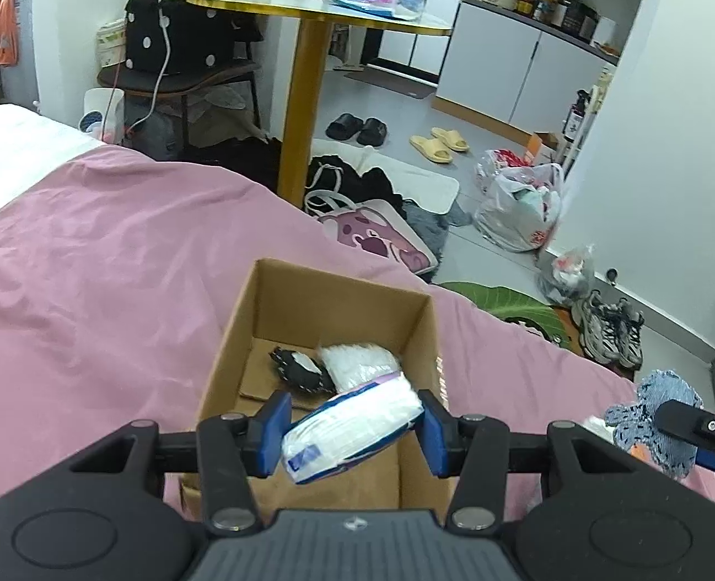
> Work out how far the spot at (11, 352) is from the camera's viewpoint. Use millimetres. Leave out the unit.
296
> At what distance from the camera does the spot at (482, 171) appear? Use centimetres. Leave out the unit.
158.0
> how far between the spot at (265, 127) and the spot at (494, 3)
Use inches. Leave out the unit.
59.8
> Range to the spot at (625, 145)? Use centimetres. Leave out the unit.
102.1
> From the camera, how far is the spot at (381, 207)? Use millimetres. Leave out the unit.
1219
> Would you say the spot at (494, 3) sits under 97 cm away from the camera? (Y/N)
N
